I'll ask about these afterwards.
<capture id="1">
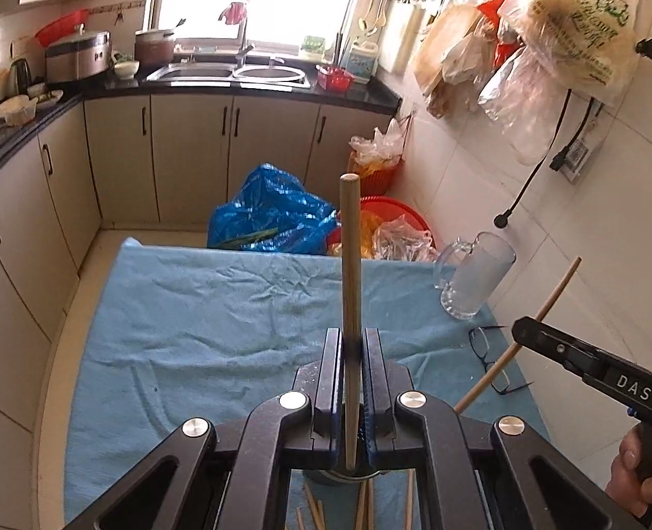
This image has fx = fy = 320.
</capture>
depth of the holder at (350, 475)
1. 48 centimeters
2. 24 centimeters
2. 24 centimeters
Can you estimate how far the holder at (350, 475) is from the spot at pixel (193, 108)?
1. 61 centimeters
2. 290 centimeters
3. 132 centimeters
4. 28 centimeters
3. 132 centimeters
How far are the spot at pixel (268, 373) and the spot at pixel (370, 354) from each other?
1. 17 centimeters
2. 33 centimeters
2. 33 centimeters
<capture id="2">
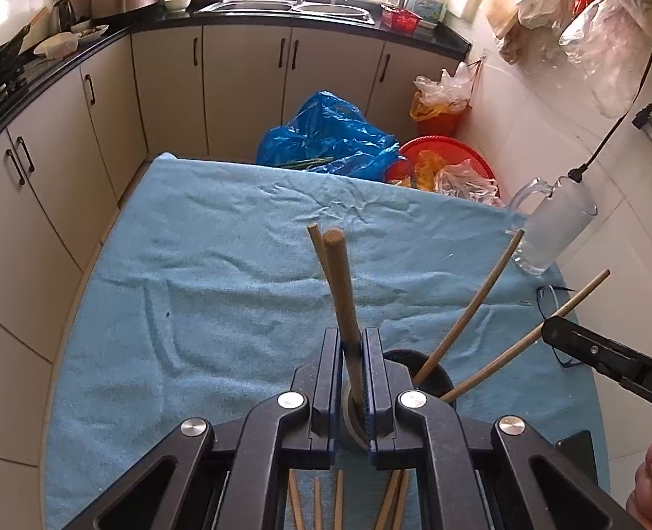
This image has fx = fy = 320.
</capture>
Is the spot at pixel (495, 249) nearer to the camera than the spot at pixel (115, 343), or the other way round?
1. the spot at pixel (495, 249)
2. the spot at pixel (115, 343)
2. the spot at pixel (115, 343)
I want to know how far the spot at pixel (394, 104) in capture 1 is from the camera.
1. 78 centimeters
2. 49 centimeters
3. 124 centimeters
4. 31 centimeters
3. 124 centimeters
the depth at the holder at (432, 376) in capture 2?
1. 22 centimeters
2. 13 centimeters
1. 22 centimeters
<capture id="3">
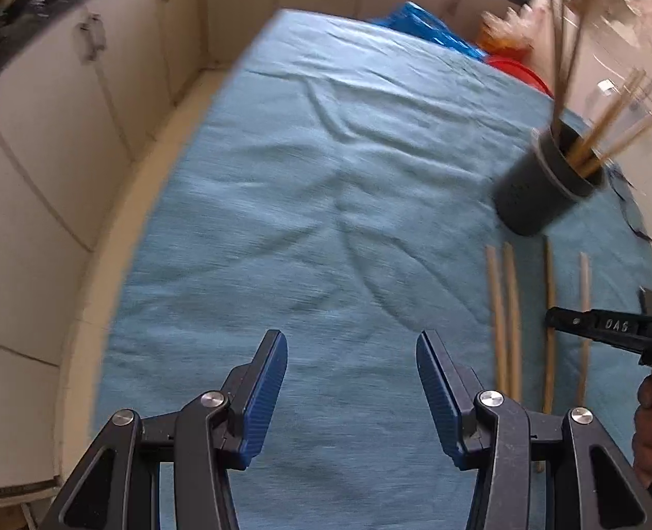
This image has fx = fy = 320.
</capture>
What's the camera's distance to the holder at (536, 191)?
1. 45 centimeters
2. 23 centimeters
2. 23 centimeters
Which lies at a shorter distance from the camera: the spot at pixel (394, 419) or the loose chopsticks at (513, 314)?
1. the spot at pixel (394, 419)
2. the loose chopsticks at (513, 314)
1. the spot at pixel (394, 419)
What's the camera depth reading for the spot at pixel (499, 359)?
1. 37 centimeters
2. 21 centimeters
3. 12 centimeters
2. 21 centimeters
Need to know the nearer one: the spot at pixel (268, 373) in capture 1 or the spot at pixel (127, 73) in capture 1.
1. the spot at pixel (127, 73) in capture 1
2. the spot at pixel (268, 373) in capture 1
2. the spot at pixel (268, 373) in capture 1
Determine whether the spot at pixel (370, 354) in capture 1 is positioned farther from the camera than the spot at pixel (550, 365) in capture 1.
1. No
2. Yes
1. No
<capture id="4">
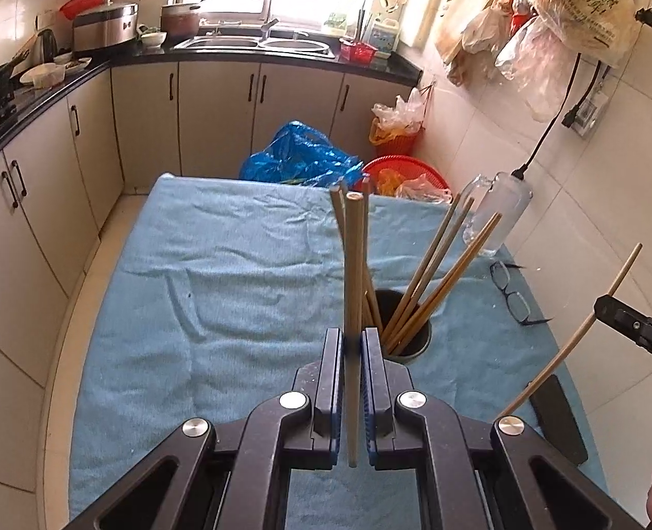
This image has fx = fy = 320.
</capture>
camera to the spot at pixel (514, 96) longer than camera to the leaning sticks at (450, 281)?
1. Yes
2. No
1. Yes
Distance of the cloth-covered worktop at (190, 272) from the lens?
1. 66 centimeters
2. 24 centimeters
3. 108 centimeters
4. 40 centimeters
4. 40 centimeters
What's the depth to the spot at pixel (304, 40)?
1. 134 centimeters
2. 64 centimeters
1. 134 centimeters
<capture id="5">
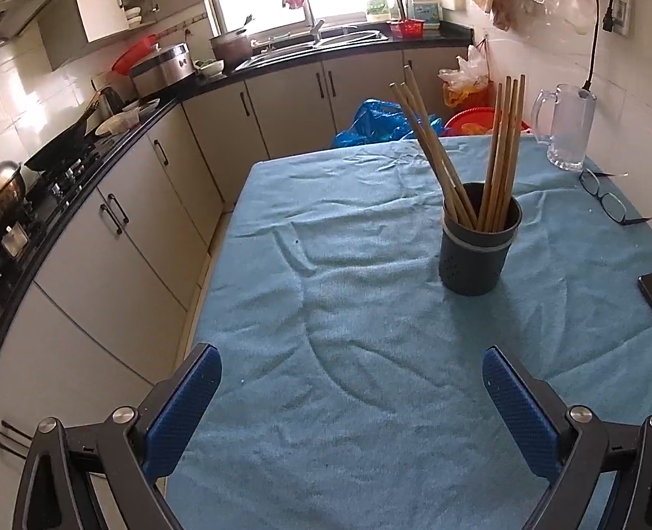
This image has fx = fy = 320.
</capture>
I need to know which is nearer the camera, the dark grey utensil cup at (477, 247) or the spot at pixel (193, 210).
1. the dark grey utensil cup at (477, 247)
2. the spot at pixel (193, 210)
1. the dark grey utensil cup at (477, 247)
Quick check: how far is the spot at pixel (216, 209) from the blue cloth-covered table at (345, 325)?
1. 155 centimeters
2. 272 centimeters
1. 155 centimeters
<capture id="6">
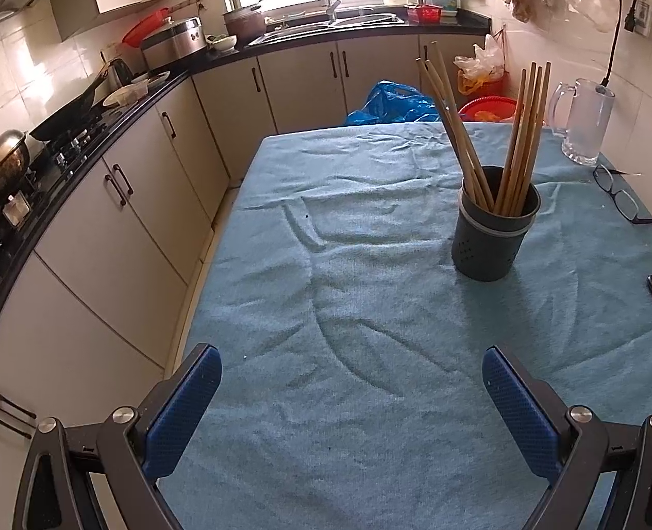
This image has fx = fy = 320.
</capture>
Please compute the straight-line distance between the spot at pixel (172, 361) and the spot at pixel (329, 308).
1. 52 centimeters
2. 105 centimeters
2. 105 centimeters
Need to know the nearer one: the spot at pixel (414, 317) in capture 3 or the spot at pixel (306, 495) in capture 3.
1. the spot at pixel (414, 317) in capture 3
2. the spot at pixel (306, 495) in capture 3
2. the spot at pixel (306, 495) in capture 3
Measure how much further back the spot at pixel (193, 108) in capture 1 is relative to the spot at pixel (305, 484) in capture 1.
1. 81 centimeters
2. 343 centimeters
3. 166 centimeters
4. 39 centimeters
1. 81 centimeters
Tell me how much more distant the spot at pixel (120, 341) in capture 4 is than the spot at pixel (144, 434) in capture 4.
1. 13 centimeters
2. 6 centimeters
2. 6 centimeters
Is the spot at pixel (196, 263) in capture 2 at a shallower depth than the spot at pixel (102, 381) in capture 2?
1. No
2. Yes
1. No
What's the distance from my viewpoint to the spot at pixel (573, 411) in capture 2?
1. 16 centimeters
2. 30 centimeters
2. 30 centimeters
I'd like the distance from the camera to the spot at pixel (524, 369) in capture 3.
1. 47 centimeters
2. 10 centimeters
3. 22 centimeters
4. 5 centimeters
3. 22 centimeters
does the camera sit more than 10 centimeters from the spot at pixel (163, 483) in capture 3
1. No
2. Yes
2. Yes
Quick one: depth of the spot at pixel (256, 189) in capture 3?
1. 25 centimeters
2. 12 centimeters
1. 25 centimeters
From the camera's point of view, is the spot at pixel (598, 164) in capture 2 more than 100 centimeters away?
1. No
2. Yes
1. No
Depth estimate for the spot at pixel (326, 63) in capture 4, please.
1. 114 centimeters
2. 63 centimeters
1. 114 centimeters
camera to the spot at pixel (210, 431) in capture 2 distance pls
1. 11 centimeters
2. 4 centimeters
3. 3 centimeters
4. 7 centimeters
4. 7 centimeters
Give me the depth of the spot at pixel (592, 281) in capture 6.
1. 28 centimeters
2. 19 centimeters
1. 28 centimeters
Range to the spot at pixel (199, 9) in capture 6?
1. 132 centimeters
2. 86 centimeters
1. 132 centimeters
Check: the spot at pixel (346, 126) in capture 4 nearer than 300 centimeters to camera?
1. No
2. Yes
2. Yes
